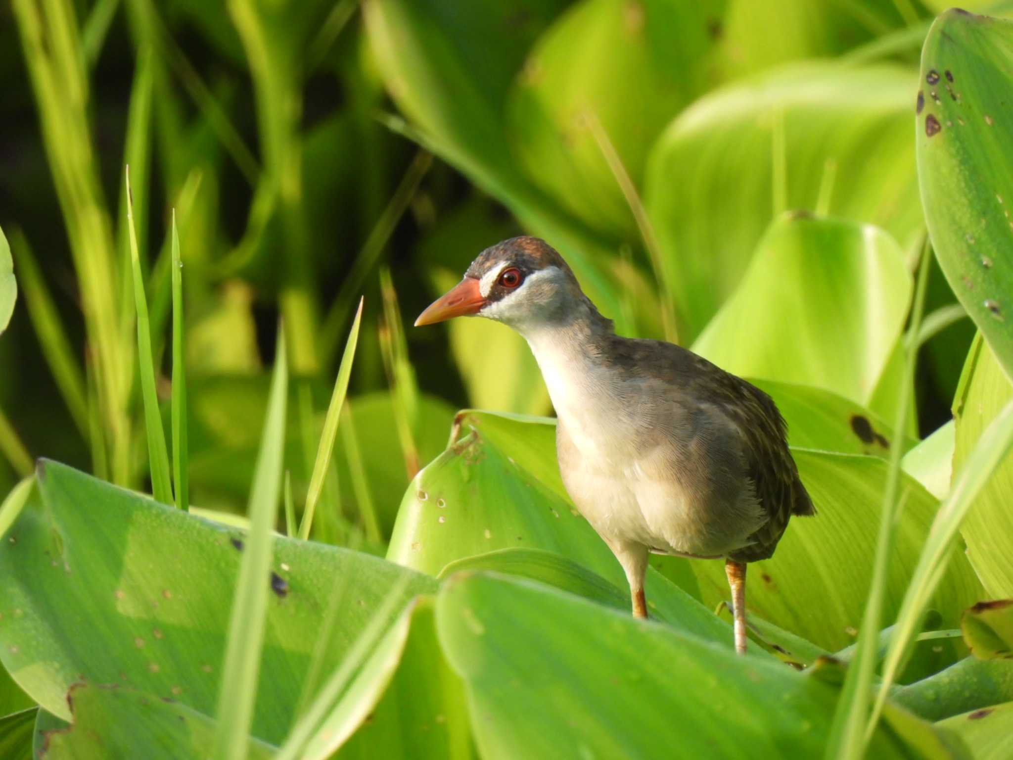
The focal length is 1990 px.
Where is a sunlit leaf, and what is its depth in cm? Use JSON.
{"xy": [766, 182], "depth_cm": 83.6}
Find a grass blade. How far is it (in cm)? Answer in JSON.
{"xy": [148, 370], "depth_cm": 53.6}
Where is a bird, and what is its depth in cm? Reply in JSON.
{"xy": [643, 425], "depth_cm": 58.8}
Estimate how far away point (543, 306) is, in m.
0.60
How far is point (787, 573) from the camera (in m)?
0.60
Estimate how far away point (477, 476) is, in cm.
55.4
